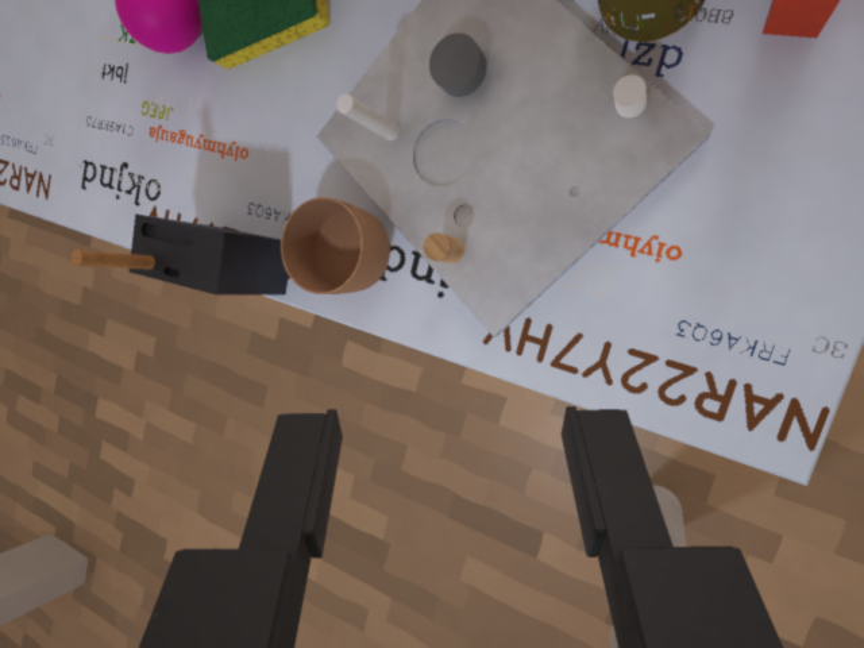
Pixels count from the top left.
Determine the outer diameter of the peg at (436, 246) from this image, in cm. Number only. 2
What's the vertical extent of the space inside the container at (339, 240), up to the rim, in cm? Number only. 4
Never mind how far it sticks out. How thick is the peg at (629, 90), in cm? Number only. 2
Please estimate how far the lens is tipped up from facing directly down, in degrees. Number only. 23
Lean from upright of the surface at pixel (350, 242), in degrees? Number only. 90
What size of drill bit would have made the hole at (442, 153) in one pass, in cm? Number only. 5
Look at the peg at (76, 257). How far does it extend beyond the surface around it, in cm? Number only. 6
